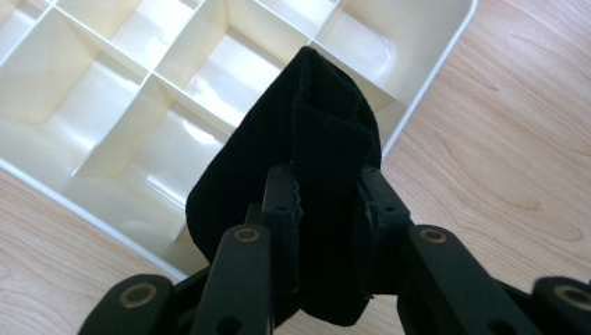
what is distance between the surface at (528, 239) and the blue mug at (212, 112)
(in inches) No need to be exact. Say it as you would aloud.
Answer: No blue mug in this image.
Find a folded black cloth and give the pixel.
Answer: (307, 161)
What's farther from the viewpoint: the surface at (569, 246) or the surface at (127, 21)?
Answer: The surface at (569, 246).
